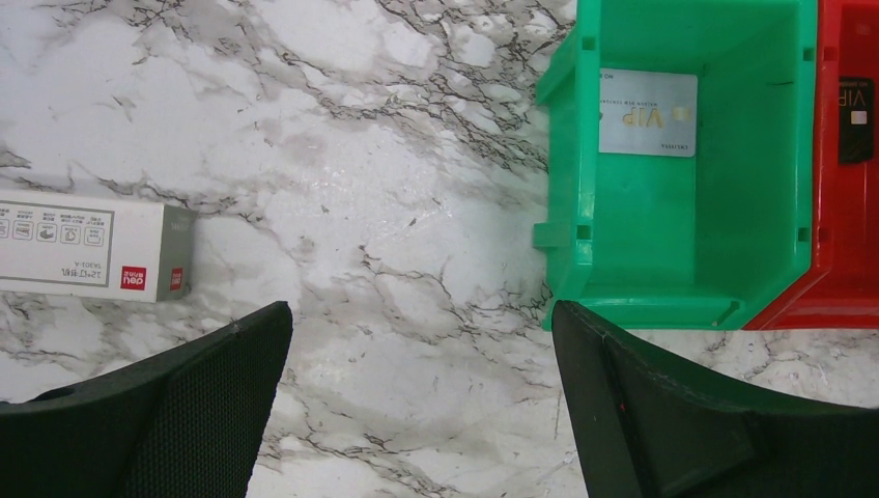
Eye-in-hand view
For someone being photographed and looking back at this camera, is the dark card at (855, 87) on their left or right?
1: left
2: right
1
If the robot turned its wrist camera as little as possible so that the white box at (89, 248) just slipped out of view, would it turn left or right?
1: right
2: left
1
